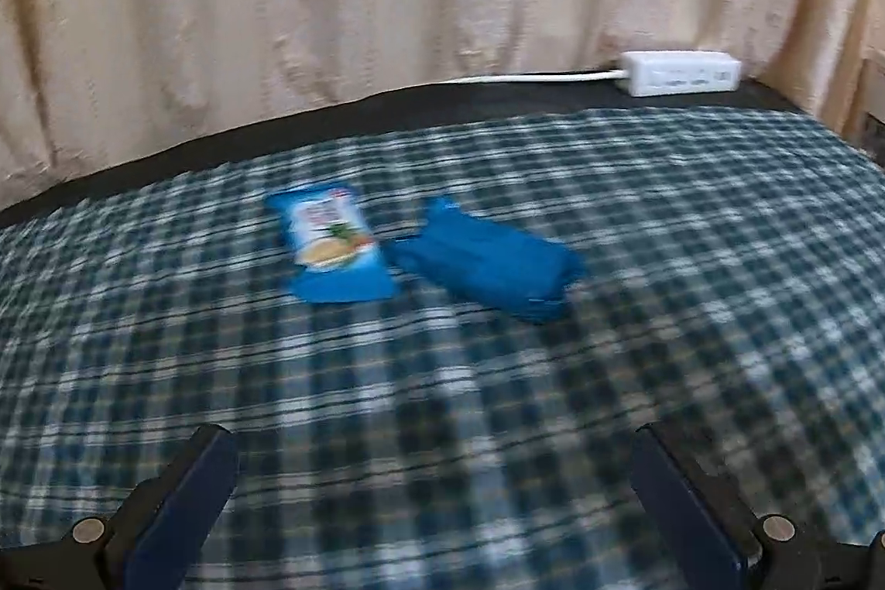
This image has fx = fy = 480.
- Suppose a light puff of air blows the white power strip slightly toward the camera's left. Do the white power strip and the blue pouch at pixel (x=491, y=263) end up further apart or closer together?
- closer together
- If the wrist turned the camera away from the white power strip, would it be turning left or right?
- left
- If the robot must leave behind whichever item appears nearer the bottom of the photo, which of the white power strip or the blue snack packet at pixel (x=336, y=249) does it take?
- the white power strip
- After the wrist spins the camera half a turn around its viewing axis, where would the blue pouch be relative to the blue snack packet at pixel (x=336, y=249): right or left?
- left
